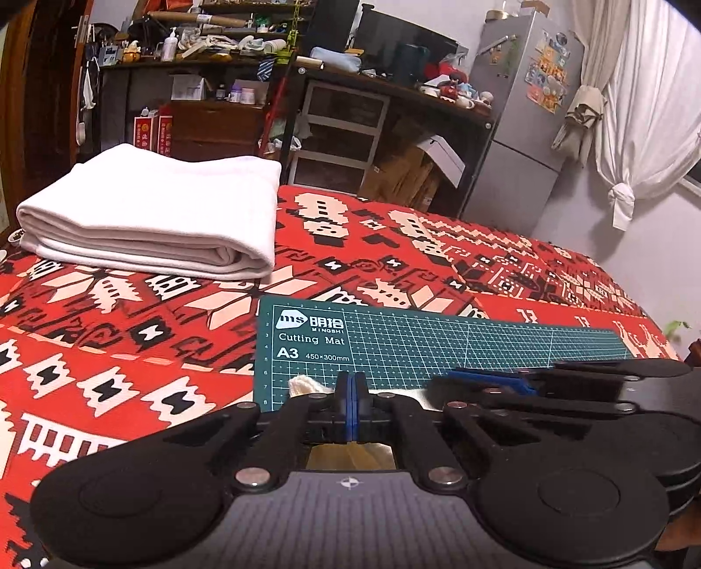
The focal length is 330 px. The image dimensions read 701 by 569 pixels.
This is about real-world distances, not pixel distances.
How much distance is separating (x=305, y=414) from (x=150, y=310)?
0.506ft

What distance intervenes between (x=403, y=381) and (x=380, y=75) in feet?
5.137

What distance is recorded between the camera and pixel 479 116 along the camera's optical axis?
1.296 metres

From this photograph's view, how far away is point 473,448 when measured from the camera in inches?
2.85

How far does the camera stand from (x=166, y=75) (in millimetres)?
1300

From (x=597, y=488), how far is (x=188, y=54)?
1.808 m

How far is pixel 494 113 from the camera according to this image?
129.9 centimetres

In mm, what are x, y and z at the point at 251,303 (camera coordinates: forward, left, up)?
(222, 70, 1)

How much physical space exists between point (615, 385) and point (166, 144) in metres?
1.895

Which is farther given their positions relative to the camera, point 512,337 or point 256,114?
point 256,114

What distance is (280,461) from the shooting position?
6.5cm

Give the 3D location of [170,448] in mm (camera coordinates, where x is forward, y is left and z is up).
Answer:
(62, 42, -34)

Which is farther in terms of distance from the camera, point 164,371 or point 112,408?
point 164,371

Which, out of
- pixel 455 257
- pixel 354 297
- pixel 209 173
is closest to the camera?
pixel 354 297

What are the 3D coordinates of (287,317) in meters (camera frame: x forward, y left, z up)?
(0.218, 0.043, -0.008)

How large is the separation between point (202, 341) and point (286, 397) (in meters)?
0.064

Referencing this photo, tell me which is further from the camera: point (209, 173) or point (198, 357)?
point (209, 173)

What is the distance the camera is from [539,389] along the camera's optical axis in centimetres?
13.9

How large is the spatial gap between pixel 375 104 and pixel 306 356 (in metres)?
1.749

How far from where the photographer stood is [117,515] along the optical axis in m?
0.038

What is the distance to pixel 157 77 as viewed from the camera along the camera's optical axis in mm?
1319

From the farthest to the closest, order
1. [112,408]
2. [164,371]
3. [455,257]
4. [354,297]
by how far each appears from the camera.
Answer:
1. [455,257]
2. [354,297]
3. [164,371]
4. [112,408]

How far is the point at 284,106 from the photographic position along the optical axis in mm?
1297
